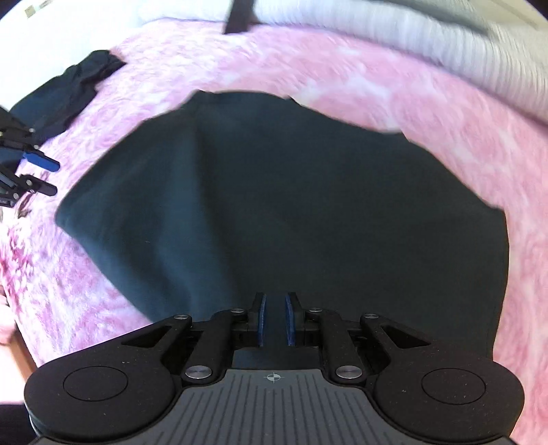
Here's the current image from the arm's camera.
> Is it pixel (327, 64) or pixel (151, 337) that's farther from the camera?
Pixel (327, 64).
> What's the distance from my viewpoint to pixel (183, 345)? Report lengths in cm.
7.8cm.
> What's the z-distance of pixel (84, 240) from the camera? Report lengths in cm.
24.9cm.
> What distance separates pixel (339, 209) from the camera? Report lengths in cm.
25.0cm.
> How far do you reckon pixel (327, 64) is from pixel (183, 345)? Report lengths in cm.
49.2cm.
